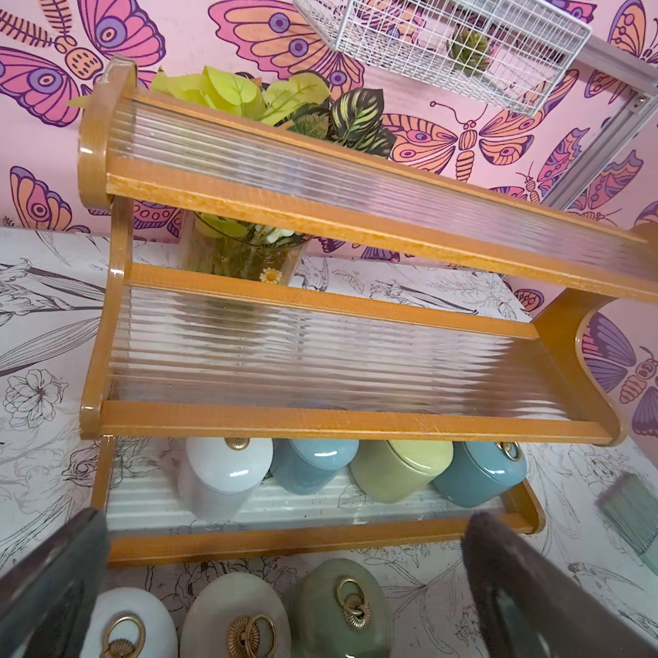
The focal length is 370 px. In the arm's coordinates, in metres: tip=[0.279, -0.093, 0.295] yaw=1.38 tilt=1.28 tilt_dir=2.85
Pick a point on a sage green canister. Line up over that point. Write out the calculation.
Sage green canister: at (340, 611)
Spot straight below the gripper: (190, 645)
Offset right in the image ≈ 0.101 m
Offset up in the image ≈ 0.021 m
Image right, in the arm's axes = (cos(yaw), sin(yaw)) = (cos(1.38), sin(1.38)) = (0.190, 0.982)
Image up, in the arm's axes = (-sin(yaw), cos(yaw)) = (-0.982, 0.190)
Move = offset right · image right + offset up · image up = 0.101 · (0.190, 0.982) + 0.021 · (-0.982, 0.190) = (-0.001, 0.103) m
Target = tip + move = (0.279, -0.093) + (-0.001, 0.103) = (0.278, 0.010) m
Distance to move = √((-0.001)² + 0.103²) = 0.103 m
Lined up to begin with (within 0.02 m)? 0.103 ≥ 0.02, so no
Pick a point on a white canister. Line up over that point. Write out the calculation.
White canister: at (223, 464)
Spot straight below the gripper: (190, 645)
Offset right in the image ≈ 0.004 m
Offset up in the image ≈ 0.103 m
Image right, in the arm's axes = (cos(yaw), sin(yaw)) = (cos(1.38), sin(1.38)) = (0.190, 0.982)
Image up, in the arm's axes = (-sin(yaw), cos(yaw)) = (-0.982, 0.190)
Move = offset right · image right + offset up · image up = 0.004 · (0.190, 0.982) + 0.103 · (-0.982, 0.190) = (-0.100, 0.023) m
Target = tip + move = (0.279, -0.093) + (-0.100, 0.023) = (0.179, -0.070) m
Distance to move = √((-0.100)² + 0.023²) = 0.103 m
Lined up to begin with (within 0.02 m)? 0.103 ≥ 0.02, so no
